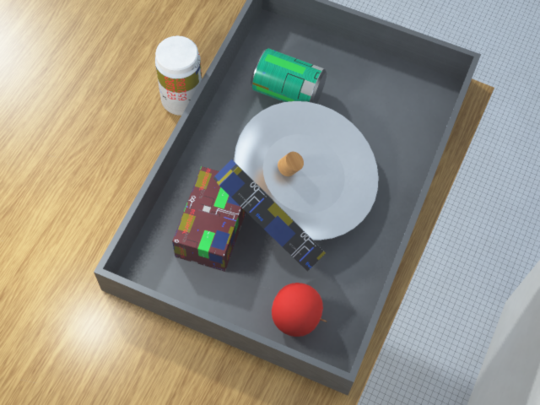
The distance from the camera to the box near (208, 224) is 1.3 m.
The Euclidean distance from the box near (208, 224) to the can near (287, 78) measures 0.3 m.
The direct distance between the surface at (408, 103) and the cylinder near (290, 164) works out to 0.3 m.
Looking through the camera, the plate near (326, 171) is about 1.4 m away.
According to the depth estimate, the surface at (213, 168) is 1.4 m from the camera.
